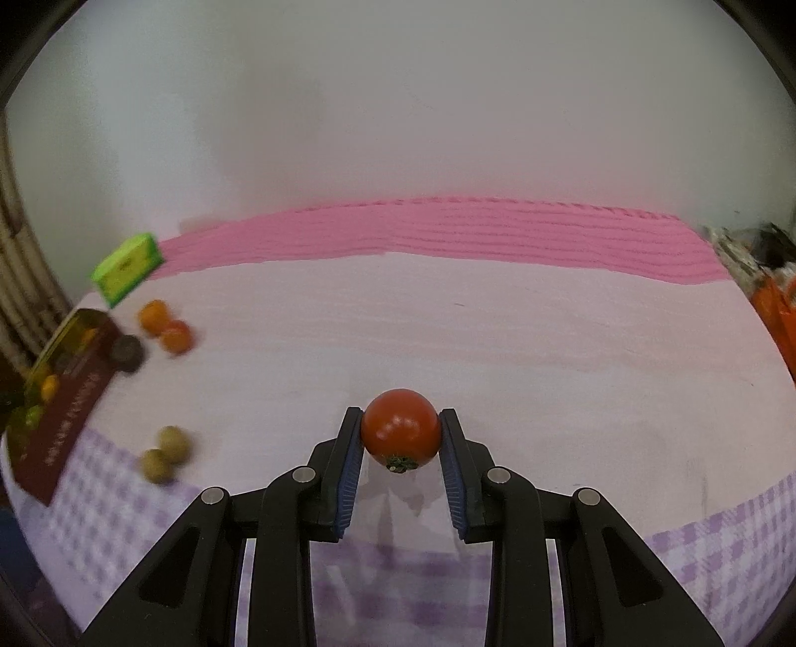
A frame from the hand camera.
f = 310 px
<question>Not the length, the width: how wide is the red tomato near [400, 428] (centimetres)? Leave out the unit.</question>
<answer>2.8</answer>
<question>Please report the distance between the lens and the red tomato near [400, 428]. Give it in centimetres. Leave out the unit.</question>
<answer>10.0</answer>
